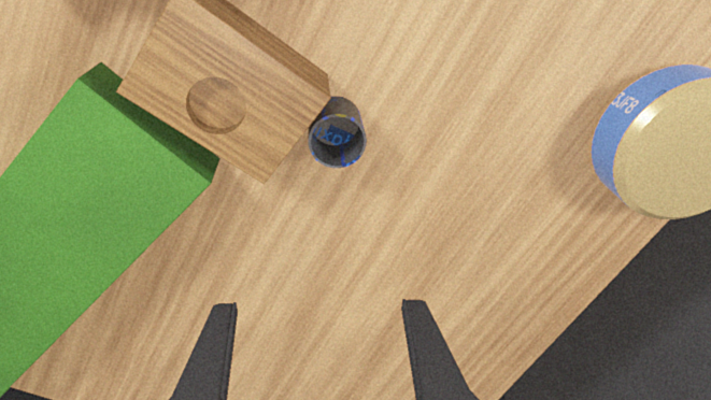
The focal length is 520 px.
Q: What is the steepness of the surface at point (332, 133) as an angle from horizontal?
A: 0°
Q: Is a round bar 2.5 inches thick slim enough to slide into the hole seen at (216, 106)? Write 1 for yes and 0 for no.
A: 0
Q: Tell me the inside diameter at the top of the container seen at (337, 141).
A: 1.1 inches
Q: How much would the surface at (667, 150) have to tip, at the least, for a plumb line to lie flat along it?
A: 90°
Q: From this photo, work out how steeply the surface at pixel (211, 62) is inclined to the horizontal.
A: 0°
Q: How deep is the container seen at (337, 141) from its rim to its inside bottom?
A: 1.1 inches
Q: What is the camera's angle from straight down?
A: 29°
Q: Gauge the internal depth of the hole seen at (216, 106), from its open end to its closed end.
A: 0.3 inches
